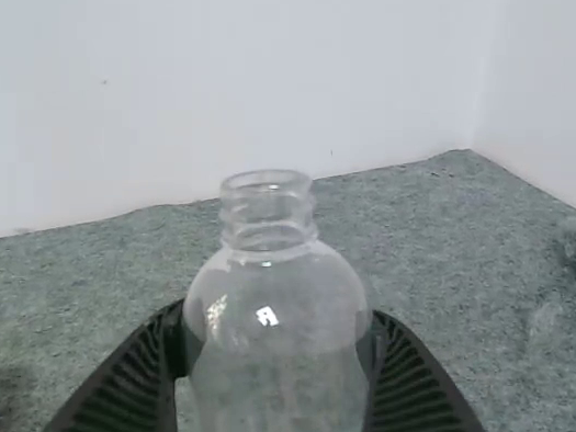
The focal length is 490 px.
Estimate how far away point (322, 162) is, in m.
0.590
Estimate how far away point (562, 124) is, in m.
0.543
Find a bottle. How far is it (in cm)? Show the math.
Position in the image: (275, 313)
Edges: (184, 324), (369, 324)
Apparent span = 369 - 184 = 185 px
True span ≈ 4.4 cm
Depth = focal length * true span / apparent span = 490 * 4.4 / 185 = 11.7 cm
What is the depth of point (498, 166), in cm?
62.7
